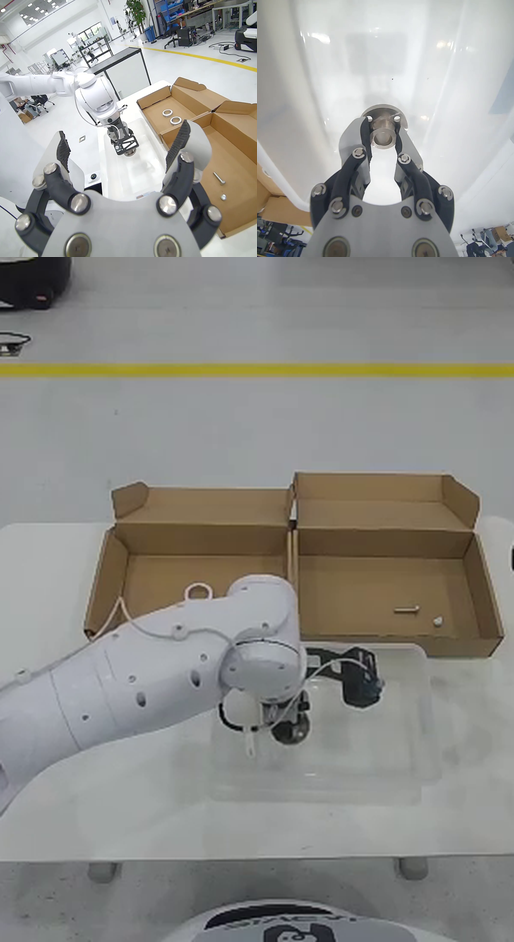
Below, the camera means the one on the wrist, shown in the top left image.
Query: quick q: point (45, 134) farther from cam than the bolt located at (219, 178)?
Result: Yes.
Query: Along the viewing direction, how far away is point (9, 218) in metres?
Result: 1.41 m.
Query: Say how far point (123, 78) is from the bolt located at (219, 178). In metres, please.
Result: 1.03 m.
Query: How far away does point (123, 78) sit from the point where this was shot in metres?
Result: 1.09 m.
